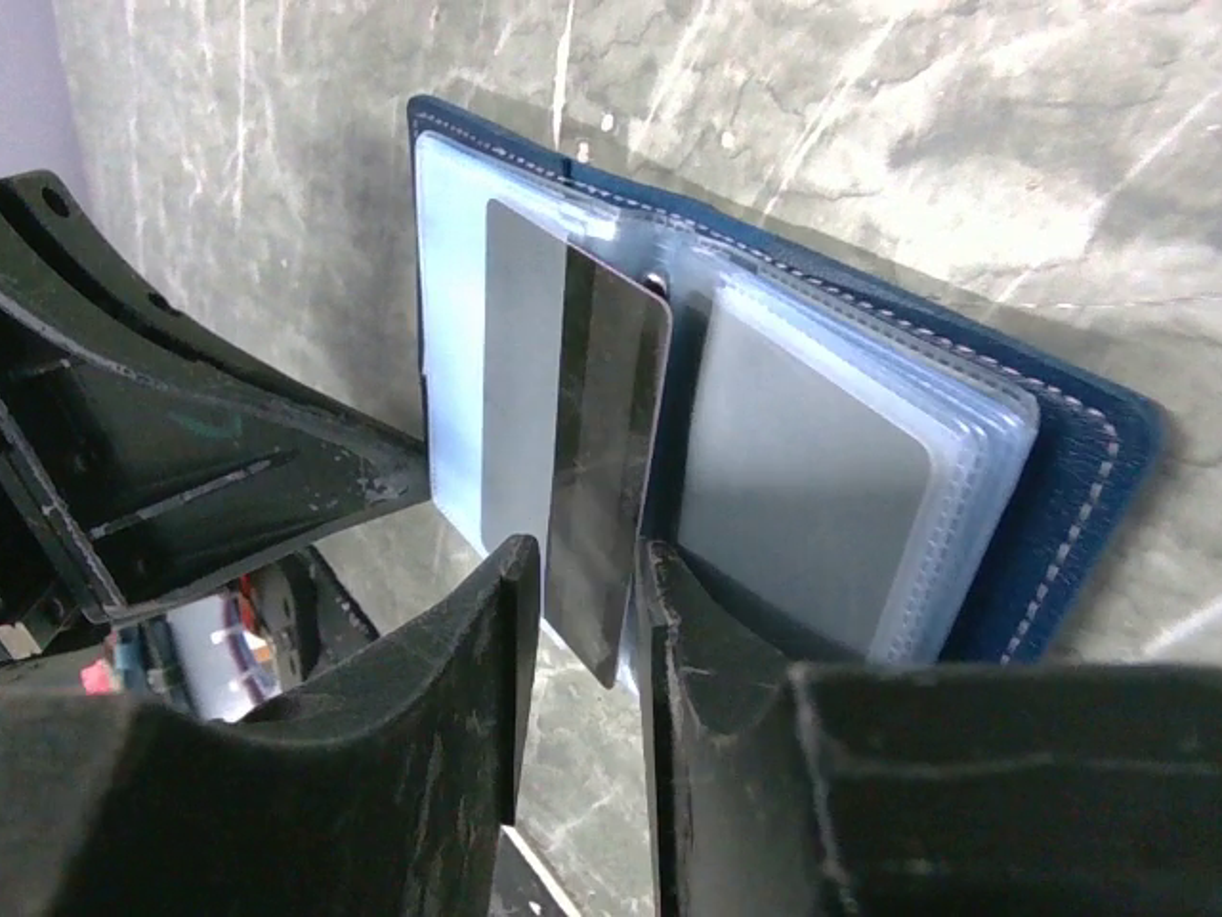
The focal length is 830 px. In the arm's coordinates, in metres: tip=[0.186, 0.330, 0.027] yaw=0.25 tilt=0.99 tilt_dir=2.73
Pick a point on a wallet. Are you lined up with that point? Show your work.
Wallet: at (697, 392)
Spot straight below the gripper: (613, 549)
Gap right in the image ≈ 0.020 m
Gap up in the image ≈ 0.033 m
Image right, in the arm's axes = (cos(yaw), sin(yaw)) = (cos(0.25), sin(0.25)) = (0.969, 0.247)
Image up, in the arm's axes = (-sin(yaw), cos(yaw)) = (-0.247, 0.969)
Move = gap right × image right + gap up × image up = 0.020 × (0.969, 0.247) + 0.033 × (-0.247, 0.969) = (0.011, 0.037) m
New position = tip + move = (0.186, 0.330) + (0.011, 0.037) = (0.197, 0.367) m
Length of the move = √(0.011² + 0.037²) = 0.039 m
Lined up (within 0.02 m)? 0.039 ≥ 0.02, so no
